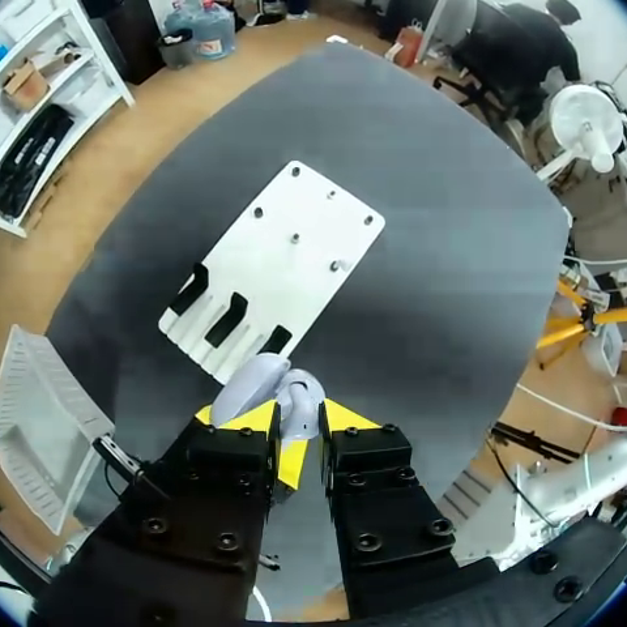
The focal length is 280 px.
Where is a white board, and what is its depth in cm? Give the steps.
Location: (305, 234)
Endpoints: (221, 239), (319, 313)
Apparent span = √((319 - 221)² + (313 - 239)²) = 123 px
True span ≈ 15.8 cm
Depth = focal length × true span / apparent span = 280 × 15.8 / 123 = 36.0 cm
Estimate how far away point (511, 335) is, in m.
0.357
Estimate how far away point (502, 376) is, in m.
0.349
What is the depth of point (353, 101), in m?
0.388
